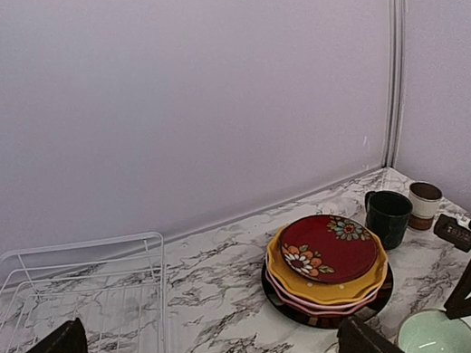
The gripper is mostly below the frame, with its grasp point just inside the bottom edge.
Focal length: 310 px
side shift to align with the green bowl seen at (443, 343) (cm; count left as positive) = -32
end effector to the green bowl axial (cm) = 11
the green bowl vertical displacement from end effector boresight, wrist camera (cm; count down as positive) = +23
